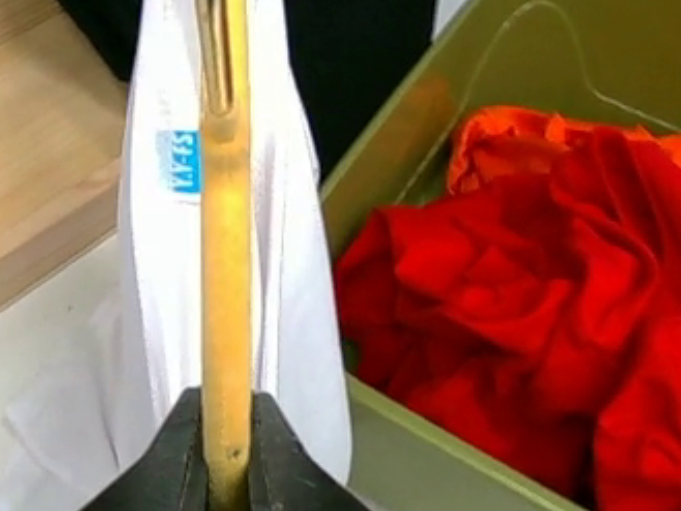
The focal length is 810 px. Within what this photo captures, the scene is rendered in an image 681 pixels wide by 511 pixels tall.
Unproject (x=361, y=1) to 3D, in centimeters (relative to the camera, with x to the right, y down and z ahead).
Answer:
(1.4, -18.9, 61.9)

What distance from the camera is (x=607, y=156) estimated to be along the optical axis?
43.9cm

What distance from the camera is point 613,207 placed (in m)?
0.429

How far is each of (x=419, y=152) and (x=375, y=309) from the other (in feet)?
0.454

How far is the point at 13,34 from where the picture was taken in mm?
681

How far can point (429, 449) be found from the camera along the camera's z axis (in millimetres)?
351

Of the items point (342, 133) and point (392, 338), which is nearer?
point (392, 338)

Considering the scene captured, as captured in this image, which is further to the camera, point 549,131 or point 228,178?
point 549,131

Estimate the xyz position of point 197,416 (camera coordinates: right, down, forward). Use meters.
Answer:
(-0.022, 0.025, 0.121)

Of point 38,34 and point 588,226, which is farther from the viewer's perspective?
point 38,34

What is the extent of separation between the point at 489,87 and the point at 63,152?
0.328 metres

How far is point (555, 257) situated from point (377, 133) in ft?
0.374

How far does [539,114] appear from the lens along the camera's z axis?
2.018 ft

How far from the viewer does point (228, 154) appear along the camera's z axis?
105 mm

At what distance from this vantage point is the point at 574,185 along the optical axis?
44.3 centimetres

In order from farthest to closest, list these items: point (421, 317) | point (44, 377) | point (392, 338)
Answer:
point (44, 377)
point (392, 338)
point (421, 317)

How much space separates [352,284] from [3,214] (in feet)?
0.919

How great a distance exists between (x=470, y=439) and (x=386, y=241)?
0.116m

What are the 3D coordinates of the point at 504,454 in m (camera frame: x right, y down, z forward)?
(0.082, 0.101, 0.414)

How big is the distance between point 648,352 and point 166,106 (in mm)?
266

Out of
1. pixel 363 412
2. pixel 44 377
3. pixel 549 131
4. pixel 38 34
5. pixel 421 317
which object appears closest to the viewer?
pixel 363 412

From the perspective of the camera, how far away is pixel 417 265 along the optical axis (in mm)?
423

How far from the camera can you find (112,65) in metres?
0.606
